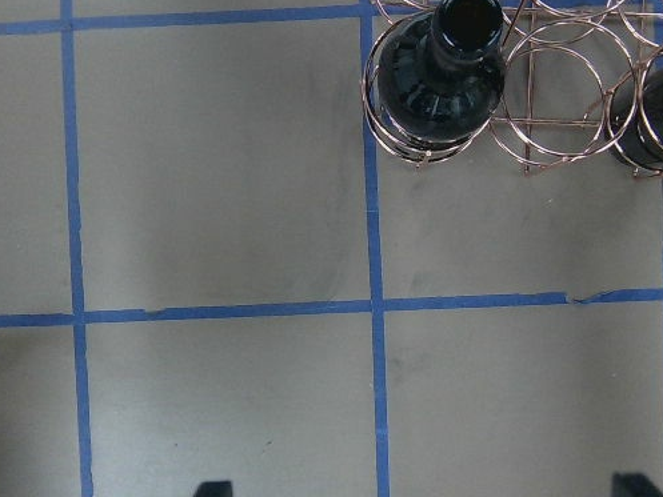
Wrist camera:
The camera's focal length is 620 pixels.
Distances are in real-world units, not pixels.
Measure the spot at [419, 392] to the spot at [255, 169], straight line. Use a full sentence.
=> Measured in 3D, the distance from the spot at [419, 392] to the spot at [255, 169] is 225 millimetres.
Along the viewing direction, how far away is the spot at [419, 392]? Use a full sentence.
=> From the viewpoint of this photo, the spot at [419, 392] is 497 millimetres away.
From this vantage point, how far off is the spot at [123, 356]? Use a full sentence.
=> The scene depth at the spot at [123, 356] is 517 millimetres.
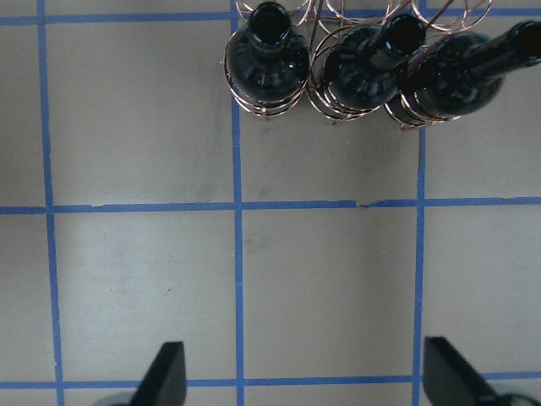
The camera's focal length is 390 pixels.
Measure the spot at [146, 13] to the spot at [131, 178], straight line. Use a full sentence.
=> Measured in 3D, the distance from the spot at [146, 13] to the spot at [131, 178] is 208 millimetres.
Along the viewing direction, how far away is the spot at [131, 178]? Use a full sentence.
=> From the viewpoint of this photo, the spot at [131, 178] is 503 millimetres away.
From this vantage point, how far off is the spot at [141, 94]? Use a full sentence.
=> The scene depth at the spot at [141, 94] is 494 millimetres.
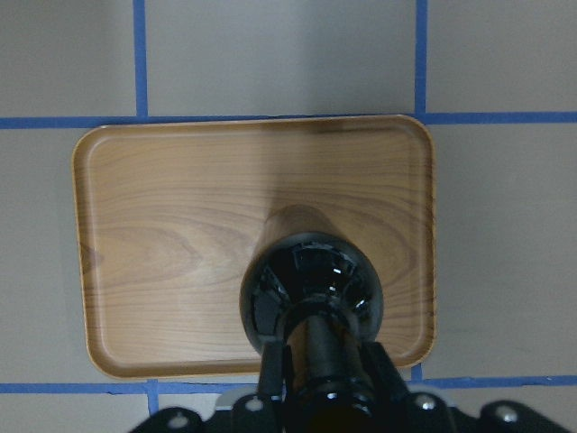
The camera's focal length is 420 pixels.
Measure the spot at [166, 194] to the spot at [113, 15], straight line. Use a full sentence.
=> Measured in 3D, the distance from the spot at [166, 194] to the spot at [113, 15] is 159 millimetres.
Along the viewing direction, how far away is the spot at [267, 99]? Use a full sentence.
=> From the viewpoint of this photo, the spot at [267, 99] is 364 millimetres away.
From this vantage point, how far off is the spot at [268, 365]? Use a full sentence.
=> The scene depth at the spot at [268, 365] is 140 millimetres.
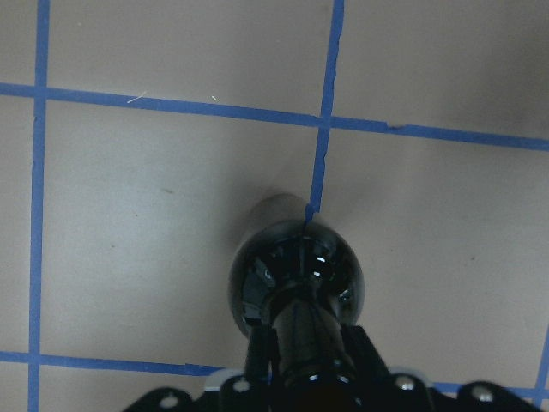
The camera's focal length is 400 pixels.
Measure the spot at [105, 239] to the spot at [380, 91], straight line. Use a full sentence.
=> Measured in 3D, the distance from the spot at [105, 239] to the spot at [380, 91] is 274 millimetres.
Along the viewing direction, how far away is the spot at [105, 239]? Use a full sentence.
=> From the viewpoint of this photo, the spot at [105, 239] is 352 millimetres away.
From this vantage point, how far off is the spot at [160, 342]? Use a full sentence.
=> The scene depth at the spot at [160, 342] is 367 millimetres.
